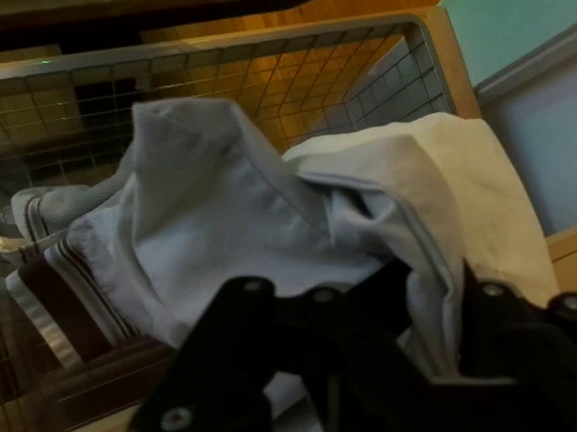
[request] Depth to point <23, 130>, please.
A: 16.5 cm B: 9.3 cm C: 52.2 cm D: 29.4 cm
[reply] C
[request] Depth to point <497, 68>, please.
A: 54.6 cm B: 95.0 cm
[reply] A
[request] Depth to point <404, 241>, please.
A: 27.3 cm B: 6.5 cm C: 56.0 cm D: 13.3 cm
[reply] D
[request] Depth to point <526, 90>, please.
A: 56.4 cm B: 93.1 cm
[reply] A
